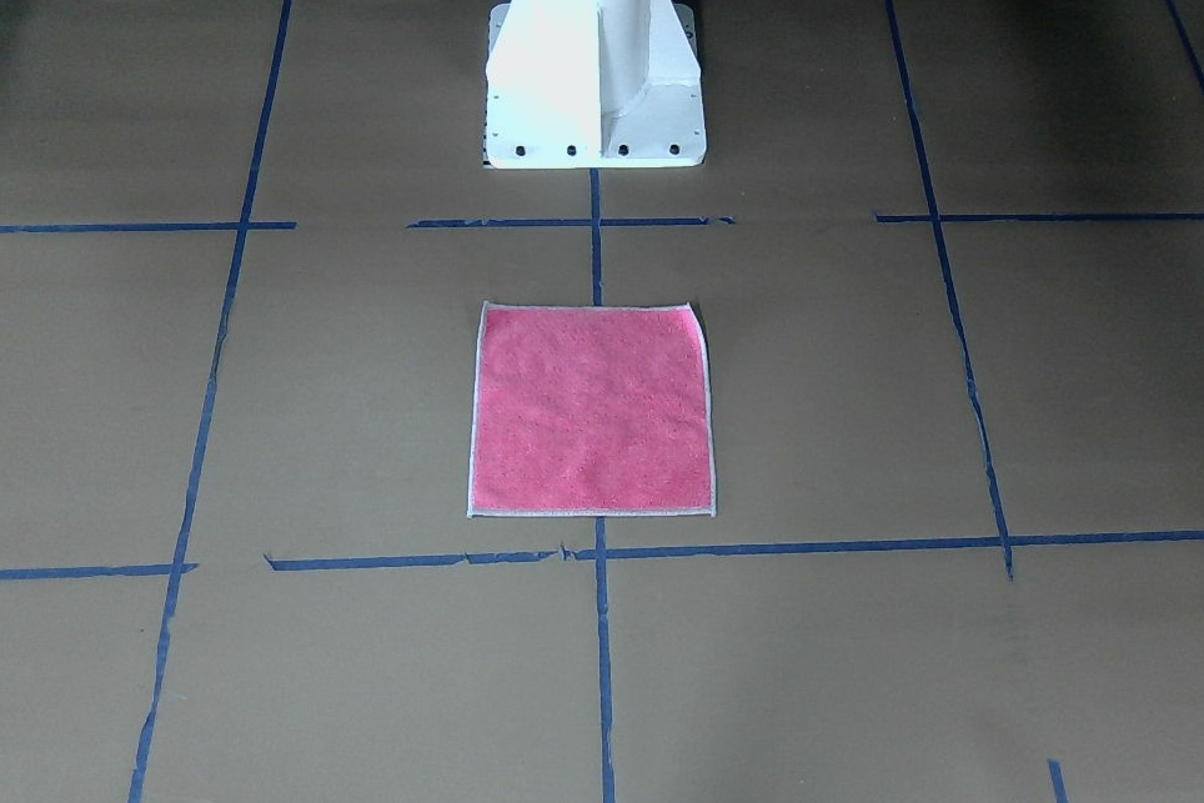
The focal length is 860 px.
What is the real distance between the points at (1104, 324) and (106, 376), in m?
1.077
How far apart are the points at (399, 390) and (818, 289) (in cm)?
47.3
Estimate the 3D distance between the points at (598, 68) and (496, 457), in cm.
44.9
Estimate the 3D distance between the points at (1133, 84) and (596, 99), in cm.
71.5
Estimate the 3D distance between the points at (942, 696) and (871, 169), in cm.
62.9
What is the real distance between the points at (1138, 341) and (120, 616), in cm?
108.2
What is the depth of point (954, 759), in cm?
77.3
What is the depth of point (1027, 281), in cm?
99.2
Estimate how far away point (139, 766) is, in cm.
74.5
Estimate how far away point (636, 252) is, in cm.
98.2
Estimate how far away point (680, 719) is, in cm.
77.9
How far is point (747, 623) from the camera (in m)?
0.814
